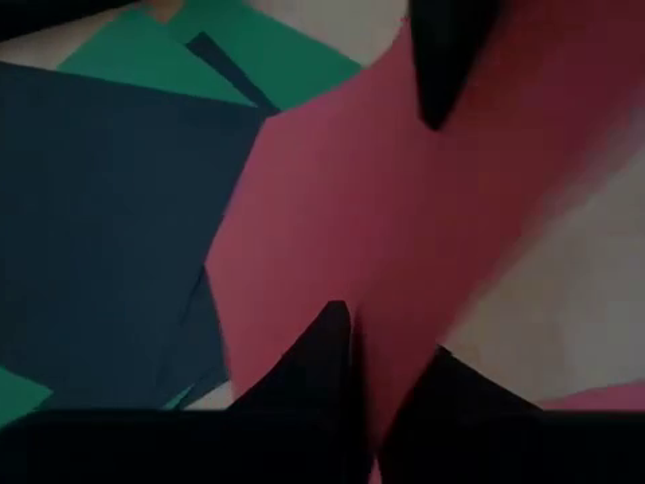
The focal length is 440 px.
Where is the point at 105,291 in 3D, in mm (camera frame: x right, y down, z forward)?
(-149, 34, 292)

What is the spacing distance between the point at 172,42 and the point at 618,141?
1.095 feet

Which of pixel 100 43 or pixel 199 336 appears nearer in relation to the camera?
pixel 199 336

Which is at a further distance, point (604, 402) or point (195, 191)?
point (195, 191)

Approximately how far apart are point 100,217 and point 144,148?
2.40 inches

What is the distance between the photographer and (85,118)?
0.343 metres

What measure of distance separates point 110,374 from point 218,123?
190 mm

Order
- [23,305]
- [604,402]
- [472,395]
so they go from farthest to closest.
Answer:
[23,305]
[604,402]
[472,395]

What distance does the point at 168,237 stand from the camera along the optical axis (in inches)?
11.71

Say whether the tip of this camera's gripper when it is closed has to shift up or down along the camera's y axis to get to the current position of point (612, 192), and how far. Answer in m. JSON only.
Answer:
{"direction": "up", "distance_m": 0.048}

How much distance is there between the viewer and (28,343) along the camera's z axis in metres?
0.288

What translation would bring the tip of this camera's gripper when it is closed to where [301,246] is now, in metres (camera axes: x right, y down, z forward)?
(-0.020, -0.016, 0.168)

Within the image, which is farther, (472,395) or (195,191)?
(195,191)

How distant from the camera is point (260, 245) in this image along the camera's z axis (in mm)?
285

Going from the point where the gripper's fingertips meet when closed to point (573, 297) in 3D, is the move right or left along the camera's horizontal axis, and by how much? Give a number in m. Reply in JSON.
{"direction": "right", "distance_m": 0.133}

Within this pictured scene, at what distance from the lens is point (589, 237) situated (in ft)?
0.838

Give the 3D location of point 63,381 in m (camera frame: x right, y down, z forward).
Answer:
(-0.169, 0.091, 0.275)

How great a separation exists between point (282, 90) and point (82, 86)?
176 mm

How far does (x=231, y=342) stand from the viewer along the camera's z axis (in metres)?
0.267

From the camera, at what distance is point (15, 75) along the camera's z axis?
371 millimetres

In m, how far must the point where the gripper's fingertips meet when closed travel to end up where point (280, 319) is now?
0.162

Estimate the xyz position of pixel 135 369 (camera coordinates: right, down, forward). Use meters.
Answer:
(-0.120, 0.081, 0.271)

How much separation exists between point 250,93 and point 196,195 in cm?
8.9

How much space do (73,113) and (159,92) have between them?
0.250 ft

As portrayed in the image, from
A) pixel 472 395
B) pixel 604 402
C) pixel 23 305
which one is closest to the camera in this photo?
pixel 472 395

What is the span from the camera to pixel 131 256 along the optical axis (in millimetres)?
297

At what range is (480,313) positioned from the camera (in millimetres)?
251
